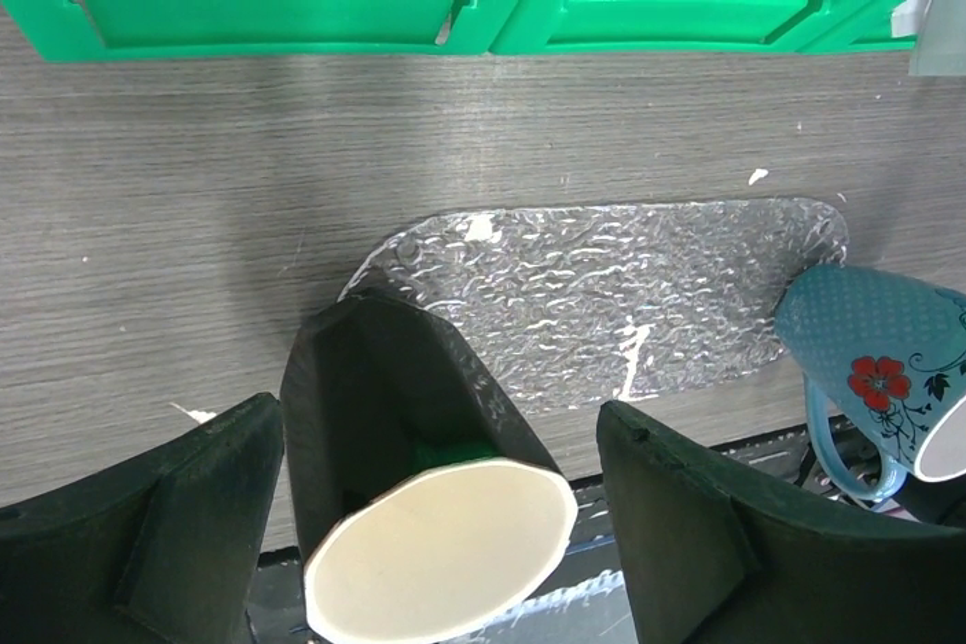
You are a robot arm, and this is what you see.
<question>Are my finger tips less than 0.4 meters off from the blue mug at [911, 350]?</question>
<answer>Yes</answer>
